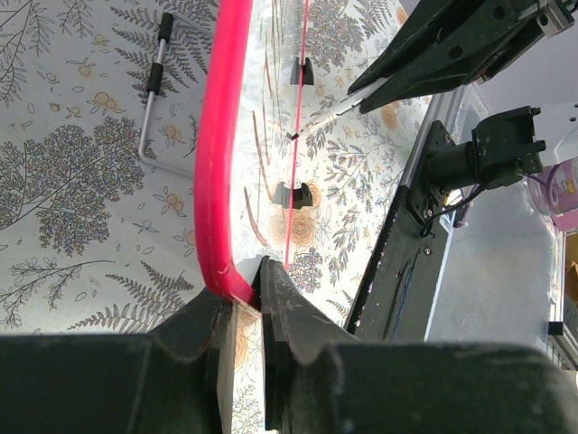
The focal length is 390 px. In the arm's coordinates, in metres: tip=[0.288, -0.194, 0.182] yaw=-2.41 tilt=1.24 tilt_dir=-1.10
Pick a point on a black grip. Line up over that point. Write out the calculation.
Black grip: at (167, 20)
Spot straight below the gripper: (116, 299)
Offset right in the picture ≈ 0.015 m
Offset up in the picture ≈ 0.244 m
Picture right, in the arm's axes = (cos(yaw), sin(yaw)) = (cos(-2.41), sin(-2.41)) = (-0.744, -0.668)
Picture up, in the arm's axes = (-sin(yaw), cos(yaw)) = (0.668, -0.744)
Move = offset right × picture right + offset up × picture up = 0.015 × (-0.744, -0.668) + 0.244 × (0.668, -0.744) = (0.152, -0.192) m
New position = tip + move = (0.288, -0.194) + (0.152, -0.192) = (0.440, -0.386) m
Distance to move = √(0.152² + (-0.192)²) = 0.245 m
Lined up to begin with (within 0.02 m)? 0.245 ≥ 0.02, so no
